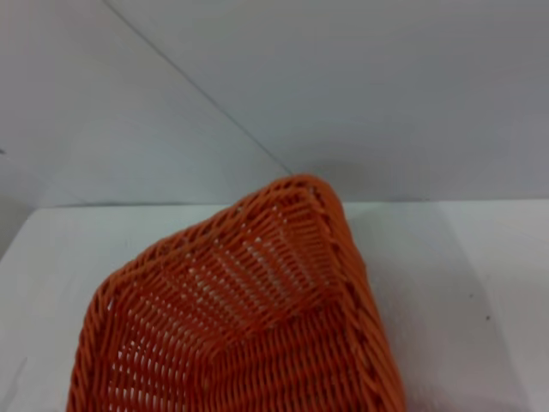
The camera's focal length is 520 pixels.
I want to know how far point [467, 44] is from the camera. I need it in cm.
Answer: approximately 22.7 cm
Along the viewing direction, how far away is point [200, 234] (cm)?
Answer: approximately 31.3 cm
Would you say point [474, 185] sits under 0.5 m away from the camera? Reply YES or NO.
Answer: YES
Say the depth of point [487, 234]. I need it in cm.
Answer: approximately 31.9 cm
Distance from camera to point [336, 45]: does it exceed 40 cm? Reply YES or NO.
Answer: NO
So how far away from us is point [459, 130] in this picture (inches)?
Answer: approximately 11.0 in
